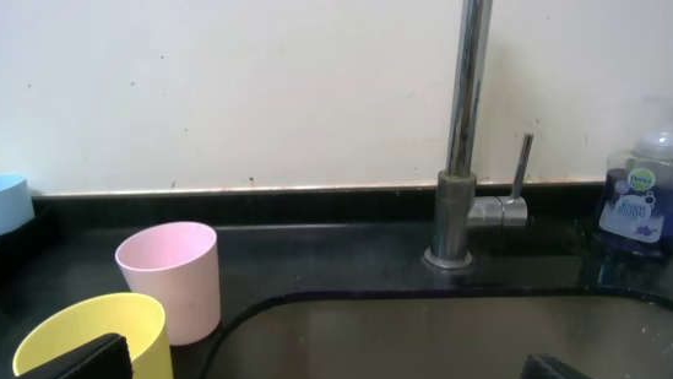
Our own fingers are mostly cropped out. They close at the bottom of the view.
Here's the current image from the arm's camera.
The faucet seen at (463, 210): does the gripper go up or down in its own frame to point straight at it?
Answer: Down
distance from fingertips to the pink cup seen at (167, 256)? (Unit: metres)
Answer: 0.280 m
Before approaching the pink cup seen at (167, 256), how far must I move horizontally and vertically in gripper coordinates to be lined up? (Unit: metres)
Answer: 0.139 m to the left and 0.110 m down
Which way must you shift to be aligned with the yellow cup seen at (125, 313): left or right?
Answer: Left
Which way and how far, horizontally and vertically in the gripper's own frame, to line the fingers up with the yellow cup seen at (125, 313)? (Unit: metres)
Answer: 0.131 m to the left and 0.097 m down
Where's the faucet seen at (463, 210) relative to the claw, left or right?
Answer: Right
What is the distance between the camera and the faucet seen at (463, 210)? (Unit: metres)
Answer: 0.386 m
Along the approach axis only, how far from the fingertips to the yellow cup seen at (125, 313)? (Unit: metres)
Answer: 0.129 m
